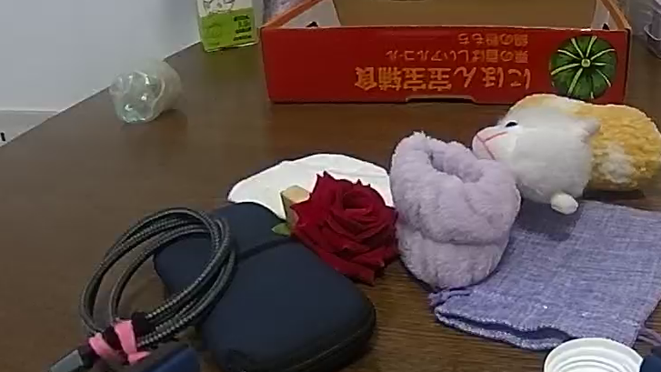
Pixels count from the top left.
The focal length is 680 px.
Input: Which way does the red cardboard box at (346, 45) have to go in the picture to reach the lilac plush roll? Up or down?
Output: down
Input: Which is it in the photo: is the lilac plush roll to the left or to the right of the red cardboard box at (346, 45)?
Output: right
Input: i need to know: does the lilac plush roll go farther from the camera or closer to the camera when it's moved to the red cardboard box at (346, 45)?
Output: farther
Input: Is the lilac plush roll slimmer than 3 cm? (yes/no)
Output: No
